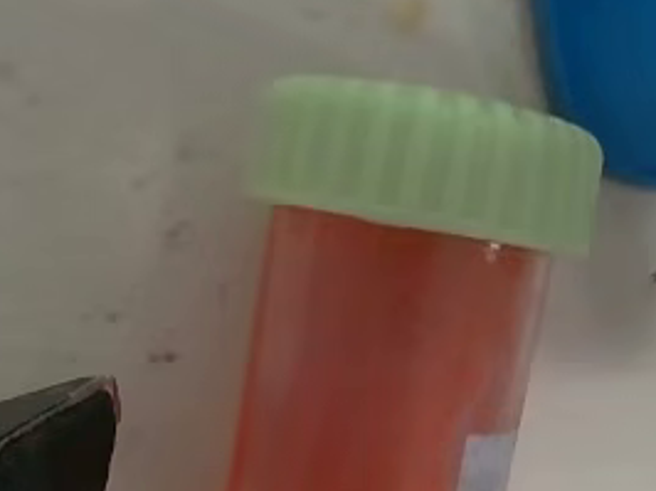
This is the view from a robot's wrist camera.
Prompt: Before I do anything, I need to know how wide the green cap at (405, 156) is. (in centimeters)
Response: 1.3 cm

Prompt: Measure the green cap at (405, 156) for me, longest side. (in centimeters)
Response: 3.4 cm

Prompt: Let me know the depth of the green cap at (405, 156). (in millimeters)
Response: 91 mm

